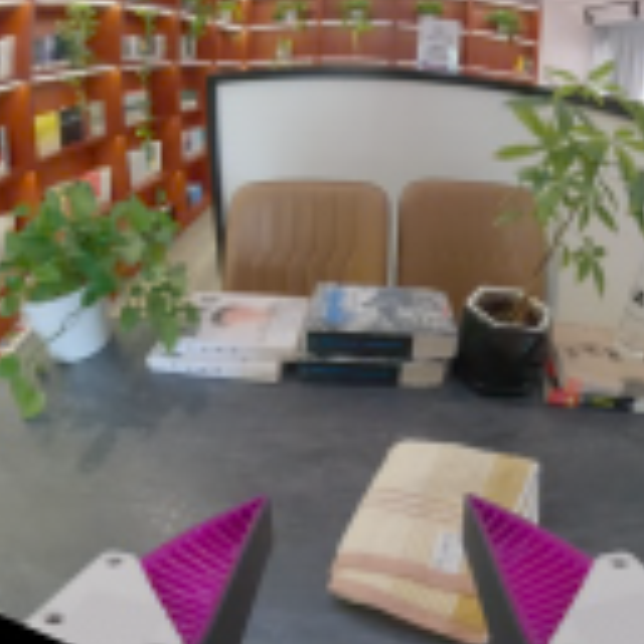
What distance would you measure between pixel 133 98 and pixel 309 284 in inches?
90.19

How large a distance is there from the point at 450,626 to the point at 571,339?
48.9 cm

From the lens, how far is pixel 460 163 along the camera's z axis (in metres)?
1.47

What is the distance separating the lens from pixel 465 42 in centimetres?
378.6

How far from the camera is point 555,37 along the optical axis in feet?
11.29

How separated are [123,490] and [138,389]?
0.19 metres

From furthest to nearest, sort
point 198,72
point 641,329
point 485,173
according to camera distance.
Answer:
point 198,72
point 485,173
point 641,329

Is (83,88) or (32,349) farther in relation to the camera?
(83,88)

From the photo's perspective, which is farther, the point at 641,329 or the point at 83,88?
the point at 83,88

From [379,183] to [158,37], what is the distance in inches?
93.52

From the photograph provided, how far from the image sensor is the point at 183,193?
11.116 ft

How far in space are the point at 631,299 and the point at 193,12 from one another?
3.80 metres

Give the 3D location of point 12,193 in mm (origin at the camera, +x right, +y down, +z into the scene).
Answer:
(-1538, -628, 1678)

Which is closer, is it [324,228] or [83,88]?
[324,228]

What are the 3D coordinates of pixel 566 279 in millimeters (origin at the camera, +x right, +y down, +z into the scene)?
(659, -120, 1064)

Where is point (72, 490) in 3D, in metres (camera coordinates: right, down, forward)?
(-0.313, 0.203, 0.449)

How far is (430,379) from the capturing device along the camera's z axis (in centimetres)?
60.5

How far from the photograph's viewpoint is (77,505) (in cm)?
43.1

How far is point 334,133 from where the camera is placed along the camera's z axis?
4.841 ft

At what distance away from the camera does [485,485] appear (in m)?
0.40

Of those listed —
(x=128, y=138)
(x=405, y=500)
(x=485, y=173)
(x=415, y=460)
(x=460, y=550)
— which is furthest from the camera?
(x=128, y=138)

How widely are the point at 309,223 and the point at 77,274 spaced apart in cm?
61.8

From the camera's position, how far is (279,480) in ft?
1.56
